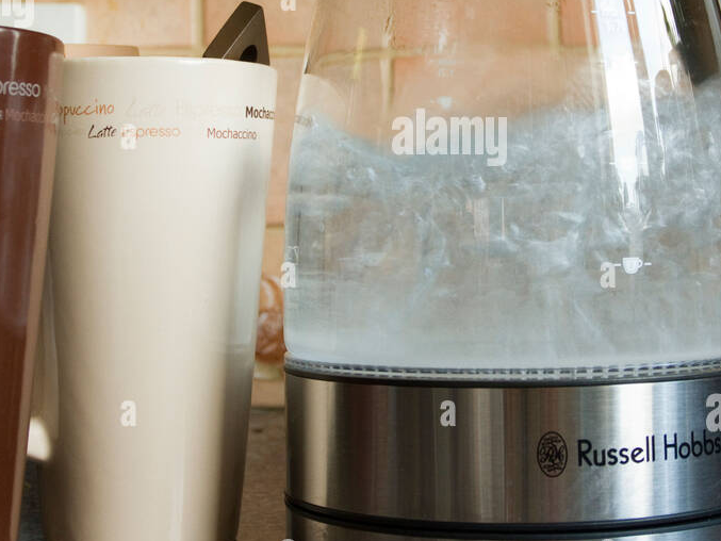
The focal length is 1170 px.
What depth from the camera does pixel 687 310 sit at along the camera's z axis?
41 cm

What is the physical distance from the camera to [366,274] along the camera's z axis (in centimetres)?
42

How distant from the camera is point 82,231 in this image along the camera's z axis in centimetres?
44

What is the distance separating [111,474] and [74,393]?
3cm

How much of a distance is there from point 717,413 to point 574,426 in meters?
0.06

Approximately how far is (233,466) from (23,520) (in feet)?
0.41

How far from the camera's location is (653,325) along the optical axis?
16.0 inches

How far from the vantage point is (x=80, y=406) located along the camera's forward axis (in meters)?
0.46

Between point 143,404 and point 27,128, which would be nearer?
point 27,128

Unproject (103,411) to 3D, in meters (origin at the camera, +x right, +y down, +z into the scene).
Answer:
(-0.10, 0.05, 0.45)

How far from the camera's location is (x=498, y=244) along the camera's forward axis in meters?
0.40

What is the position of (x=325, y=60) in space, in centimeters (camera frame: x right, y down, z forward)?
(-1, -8, 46)

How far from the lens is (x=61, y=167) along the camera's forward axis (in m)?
0.44

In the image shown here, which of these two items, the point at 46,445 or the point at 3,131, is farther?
the point at 46,445

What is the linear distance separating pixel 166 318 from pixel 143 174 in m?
0.06

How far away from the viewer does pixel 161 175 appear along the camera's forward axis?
1.44 feet

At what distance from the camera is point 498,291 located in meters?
0.40

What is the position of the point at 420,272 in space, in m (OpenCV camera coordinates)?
(0.02, 0.00, 0.41)

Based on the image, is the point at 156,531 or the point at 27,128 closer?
the point at 27,128

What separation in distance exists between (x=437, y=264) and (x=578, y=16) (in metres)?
0.10

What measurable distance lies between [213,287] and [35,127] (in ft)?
0.34
